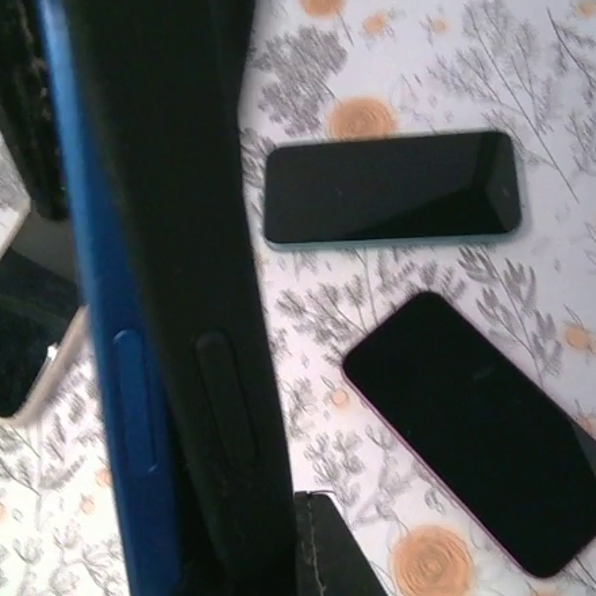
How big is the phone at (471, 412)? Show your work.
True size ≈ 14.3 cm
Edge pixels: (385, 322), (593, 539)
Size in pixels = √((593 − 385)² + (539 − 322)²) = 301 px
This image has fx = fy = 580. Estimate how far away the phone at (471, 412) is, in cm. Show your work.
Depth = focal length × true size / size in pixels = 580 × 14.3 / 301 = 27.6 cm
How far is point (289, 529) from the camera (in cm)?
7.1
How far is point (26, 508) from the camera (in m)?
0.323
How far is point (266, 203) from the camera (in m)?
0.349
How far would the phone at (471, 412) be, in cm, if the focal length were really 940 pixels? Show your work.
Depth = focal length × true size / size in pixels = 940 × 14.3 / 301 = 44.7 cm
